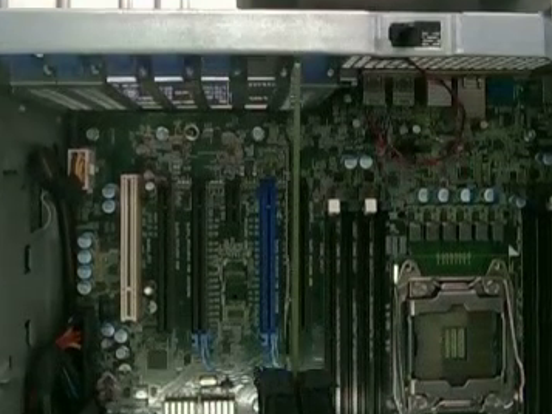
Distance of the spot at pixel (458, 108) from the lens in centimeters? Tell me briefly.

Looks like 35.0 cm.

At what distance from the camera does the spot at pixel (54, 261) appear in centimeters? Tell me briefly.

Around 35.1 cm.

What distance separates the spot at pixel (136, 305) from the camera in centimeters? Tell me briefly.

Somewhere near 35.9 cm.

